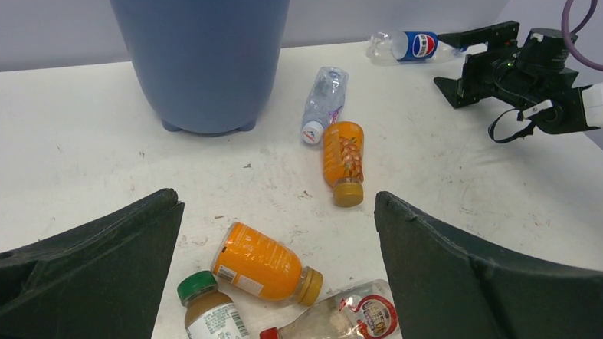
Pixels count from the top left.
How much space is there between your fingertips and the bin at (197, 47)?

27.6 cm

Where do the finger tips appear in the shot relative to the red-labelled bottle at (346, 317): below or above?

Above

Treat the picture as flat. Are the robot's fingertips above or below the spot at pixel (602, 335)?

Above

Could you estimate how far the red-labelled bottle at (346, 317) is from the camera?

32.7 cm

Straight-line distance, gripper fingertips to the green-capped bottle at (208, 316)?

22.4 cm

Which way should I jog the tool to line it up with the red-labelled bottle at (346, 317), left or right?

Right

